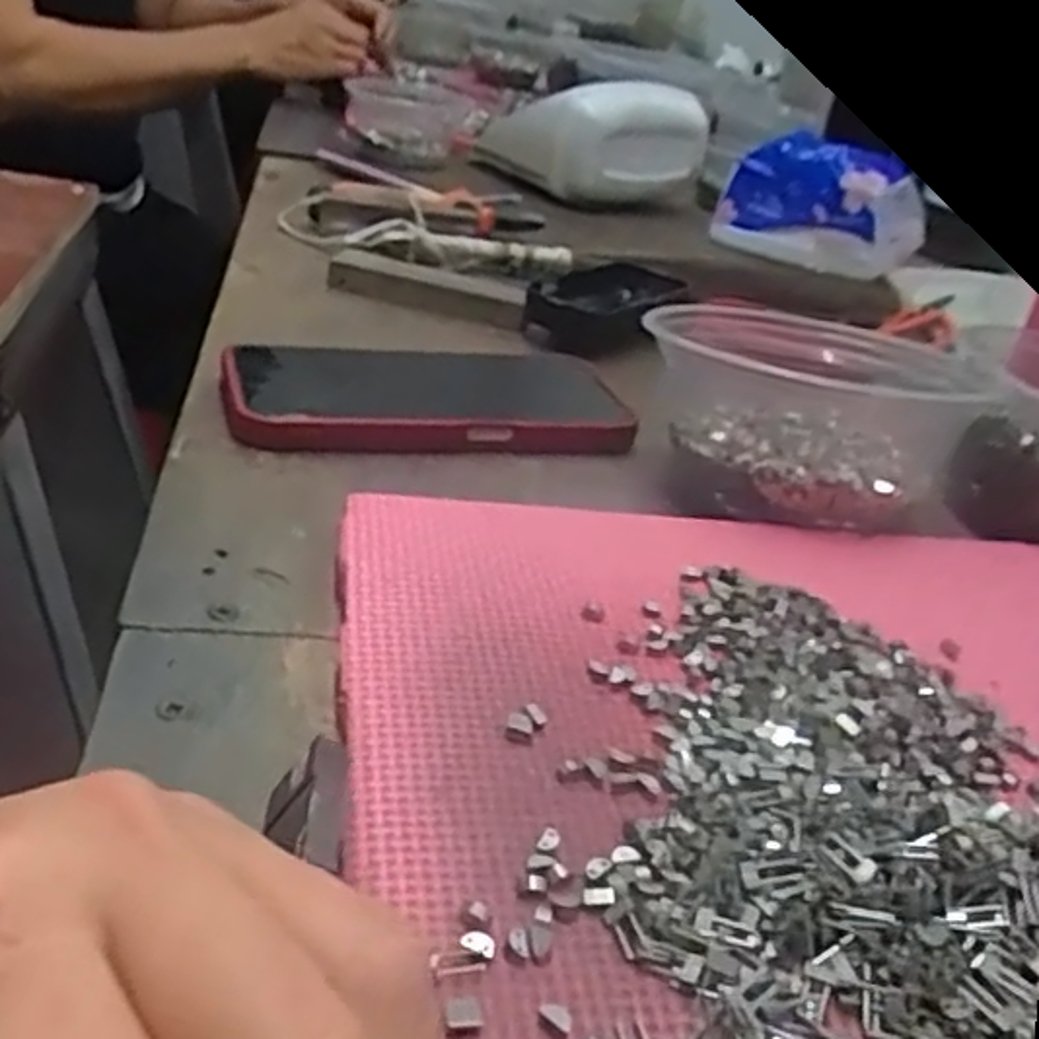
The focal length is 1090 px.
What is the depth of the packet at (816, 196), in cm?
81.9
